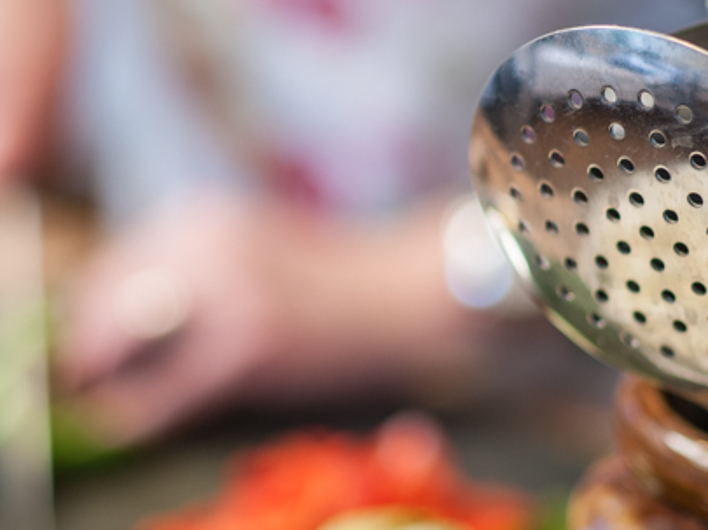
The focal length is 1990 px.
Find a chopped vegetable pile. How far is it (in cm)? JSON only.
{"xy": [331, 490], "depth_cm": 97.0}
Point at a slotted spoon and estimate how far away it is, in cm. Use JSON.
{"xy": [670, 216], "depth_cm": 50.4}
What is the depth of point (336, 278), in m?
1.366
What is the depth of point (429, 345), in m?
1.332
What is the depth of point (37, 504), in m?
1.136
